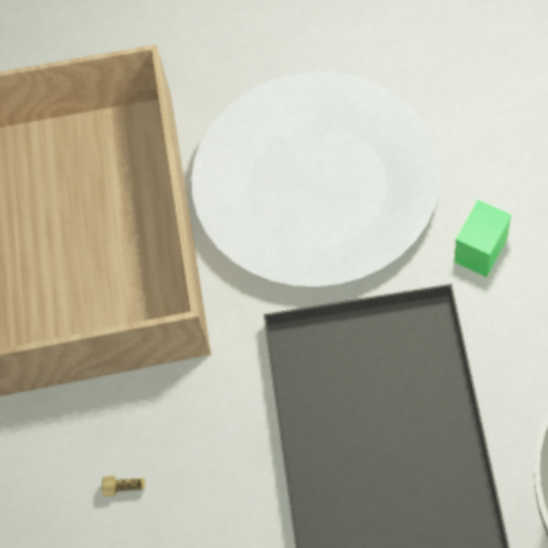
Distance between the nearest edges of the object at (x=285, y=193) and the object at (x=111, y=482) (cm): 18.1
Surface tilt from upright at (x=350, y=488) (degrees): 90
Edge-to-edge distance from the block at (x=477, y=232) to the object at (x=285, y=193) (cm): 3.0
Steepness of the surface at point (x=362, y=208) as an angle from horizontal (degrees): 0
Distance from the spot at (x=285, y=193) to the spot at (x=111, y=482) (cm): 28.3
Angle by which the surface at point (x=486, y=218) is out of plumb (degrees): 90
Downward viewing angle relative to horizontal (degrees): 64
